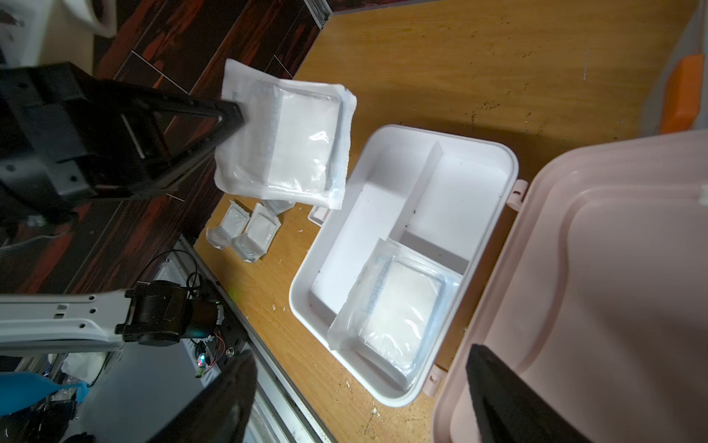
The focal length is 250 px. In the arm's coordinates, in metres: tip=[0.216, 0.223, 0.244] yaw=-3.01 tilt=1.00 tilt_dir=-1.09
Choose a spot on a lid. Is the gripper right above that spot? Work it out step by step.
Lid: at (591, 316)
Spot straight below the gripper: (428, 355)
Offset right in the image ~ 0.098 m
Offset up in the image ~ 0.020 m
Image right, in the arm's axes = (cos(yaw), sin(yaw)) = (cos(-3.01), sin(-3.01)) = (-0.991, -0.131)
Image up, in the arm's axes = (-sin(yaw), cos(yaw)) = (0.131, -0.991)
Move = offset right * image right + offset up * image up = 0.098 * (-0.991, -0.131) + 0.020 * (0.131, -0.991) = (-0.094, -0.033) m
New position = tip + move = (0.216, 0.223) + (-0.094, -0.033) = (0.122, 0.190) m
Length of the move = sqrt((-0.094)**2 + (-0.033)**2) = 0.100 m
Lined up (within 0.02 m)? 0.100 >= 0.02, so no
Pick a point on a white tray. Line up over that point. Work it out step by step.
White tray: at (429, 185)
Spot straight below the gripper: (428, 355)
Offset right in the image ~ 0.012 m
Offset up in the image ~ 0.142 m
Image right, in the arm's axes = (cos(yaw), sin(yaw)) = (cos(-3.01), sin(-3.01)) = (-0.991, -0.131)
Image up, in the arm's axes = (-sin(yaw), cos(yaw)) = (0.131, -0.991)
Move = offset right * image right + offset up * image up = 0.012 * (-0.991, -0.131) + 0.142 * (0.131, -0.991) = (0.007, -0.142) m
New position = tip + move = (0.216, 0.223) + (0.007, -0.142) = (0.223, 0.081) m
Length of the move = sqrt(0.007**2 + (-0.142)**2) = 0.142 m
Lined up already (within 0.02 m)? 0.142 >= 0.02, so no
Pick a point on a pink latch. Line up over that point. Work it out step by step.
Pink latch: at (514, 200)
Spot straight below the gripper: (428, 355)
Offset right in the image ~ 0.077 m
Offset up in the image ~ 0.100 m
Image right, in the arm's axes = (cos(yaw), sin(yaw)) = (cos(-3.01), sin(-3.01)) = (-0.991, -0.131)
Image up, in the arm's axes = (-sin(yaw), cos(yaw)) = (0.131, -0.991)
Move = offset right * image right + offset up * image up = 0.077 * (-0.991, -0.131) + 0.100 * (0.131, -0.991) = (-0.063, -0.109) m
New position = tip + move = (0.216, 0.223) + (-0.063, -0.109) = (0.153, 0.114) m
Length of the move = sqrt((-0.063)**2 + (-0.109)**2) = 0.126 m
Lined up already (within 0.02 m)? 0.126 >= 0.02, so no
